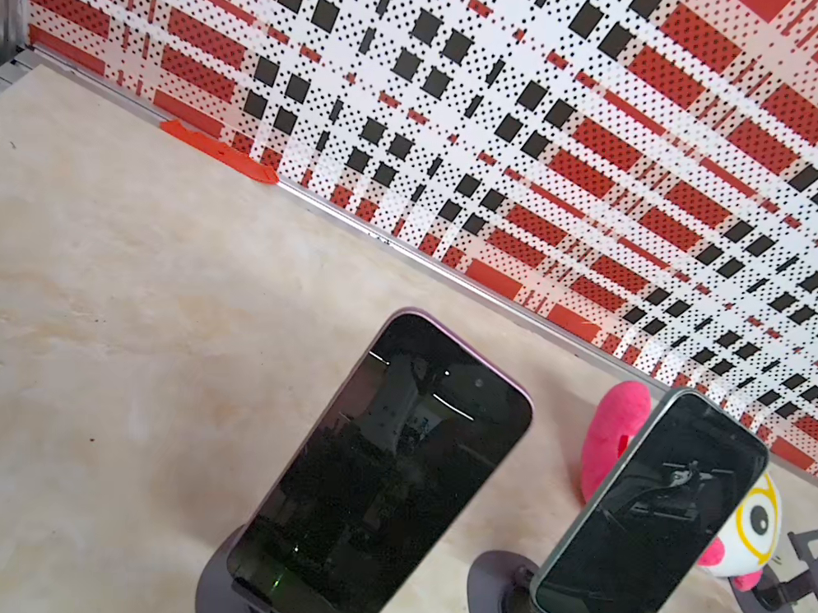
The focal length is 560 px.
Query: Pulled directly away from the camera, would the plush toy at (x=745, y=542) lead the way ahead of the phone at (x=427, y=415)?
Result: yes
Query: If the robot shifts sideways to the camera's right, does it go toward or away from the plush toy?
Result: toward
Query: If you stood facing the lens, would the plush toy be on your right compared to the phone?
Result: no
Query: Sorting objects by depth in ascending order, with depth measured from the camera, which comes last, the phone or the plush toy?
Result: the plush toy
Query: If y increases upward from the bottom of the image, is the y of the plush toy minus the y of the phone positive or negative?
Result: negative
